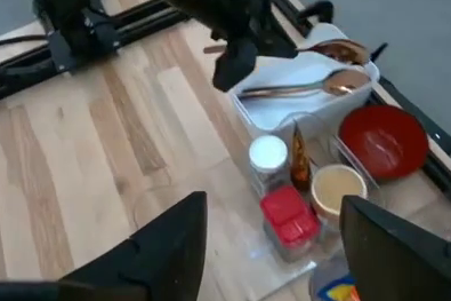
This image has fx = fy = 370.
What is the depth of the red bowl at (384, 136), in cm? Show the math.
Actual size ~ 11.0 cm
Opposite edges: (360, 108), (414, 171)
Size in pixels = sqrt((414 - 360)**2 + (171 - 108)**2) = 83 px
Depth = focal length * actual size / size in pixels = 370 * 11.0 / 83 = 49.0 cm
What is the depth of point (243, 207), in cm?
52.7
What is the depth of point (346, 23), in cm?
191.8
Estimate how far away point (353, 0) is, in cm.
200.8
